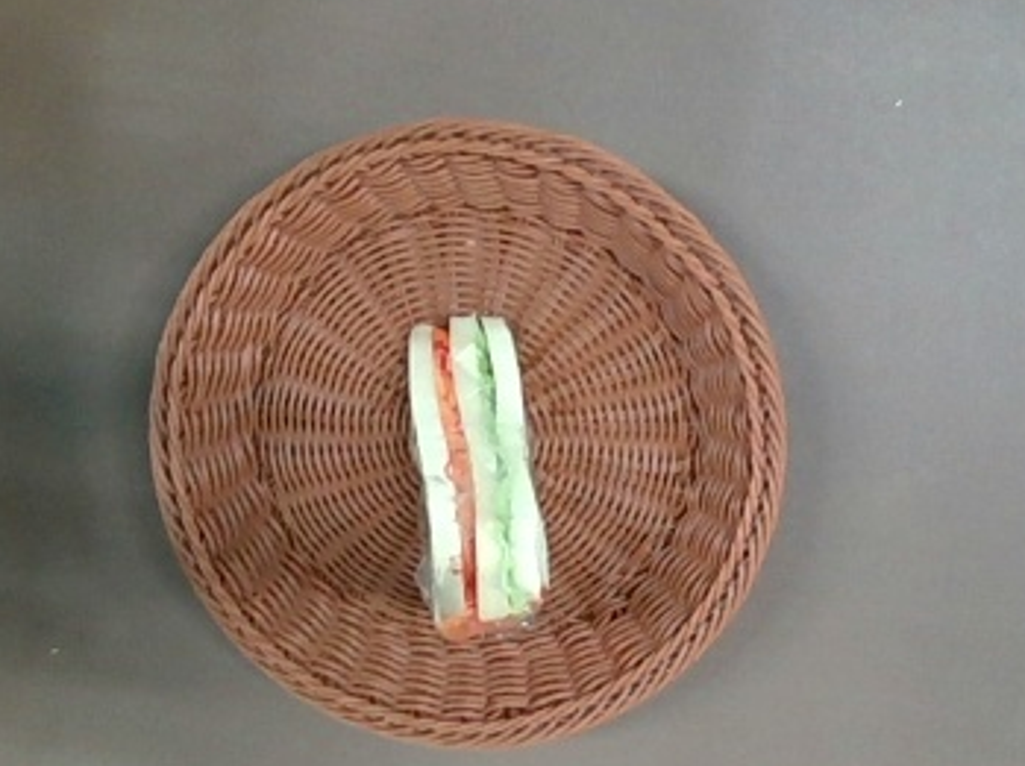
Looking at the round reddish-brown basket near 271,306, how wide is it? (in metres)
0.294 metres.

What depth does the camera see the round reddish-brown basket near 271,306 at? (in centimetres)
55.4 centimetres.

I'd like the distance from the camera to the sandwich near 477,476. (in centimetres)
49.1 centimetres.

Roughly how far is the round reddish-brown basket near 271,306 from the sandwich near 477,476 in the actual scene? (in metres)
0.146 metres.

